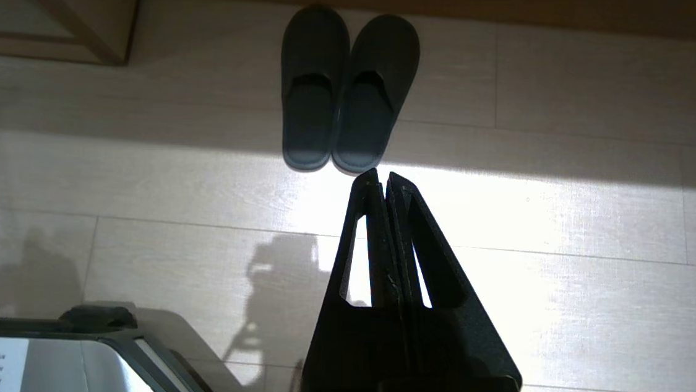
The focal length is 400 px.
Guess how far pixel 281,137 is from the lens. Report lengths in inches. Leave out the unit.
25
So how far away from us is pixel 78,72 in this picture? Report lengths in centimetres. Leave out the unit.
65
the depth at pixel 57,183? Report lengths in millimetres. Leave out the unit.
623
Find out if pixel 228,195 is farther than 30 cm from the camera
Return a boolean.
true
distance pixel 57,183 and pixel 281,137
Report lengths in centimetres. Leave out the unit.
36
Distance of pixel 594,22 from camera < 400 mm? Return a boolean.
false
